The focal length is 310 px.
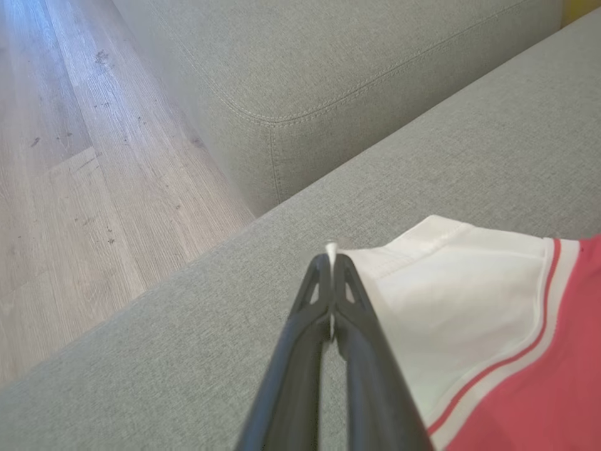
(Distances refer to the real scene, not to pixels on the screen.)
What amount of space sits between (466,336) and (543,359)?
0.04 metres

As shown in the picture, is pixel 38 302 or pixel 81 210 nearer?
pixel 38 302

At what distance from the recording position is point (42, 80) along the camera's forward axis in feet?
3.52

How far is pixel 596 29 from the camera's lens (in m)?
0.30

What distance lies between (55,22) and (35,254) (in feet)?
3.51

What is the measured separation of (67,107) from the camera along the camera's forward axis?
0.98 m

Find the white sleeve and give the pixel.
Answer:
(462, 294)

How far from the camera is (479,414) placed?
142mm

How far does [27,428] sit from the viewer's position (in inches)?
8.17

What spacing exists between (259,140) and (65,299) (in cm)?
59.4

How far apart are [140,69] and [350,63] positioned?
2.999 ft

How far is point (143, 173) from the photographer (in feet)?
2.61

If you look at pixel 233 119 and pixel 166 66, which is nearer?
pixel 233 119

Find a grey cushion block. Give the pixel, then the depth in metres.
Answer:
[337, 62], 0.350 metres

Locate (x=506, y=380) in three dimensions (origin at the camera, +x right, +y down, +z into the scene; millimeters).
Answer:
(109, 82, 146)

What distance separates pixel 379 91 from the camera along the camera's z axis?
14.03 inches

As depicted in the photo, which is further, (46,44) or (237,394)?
(46,44)

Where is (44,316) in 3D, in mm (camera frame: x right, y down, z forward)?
(-528, 189, 655)

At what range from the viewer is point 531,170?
0.695 ft

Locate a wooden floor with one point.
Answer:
[5,188]
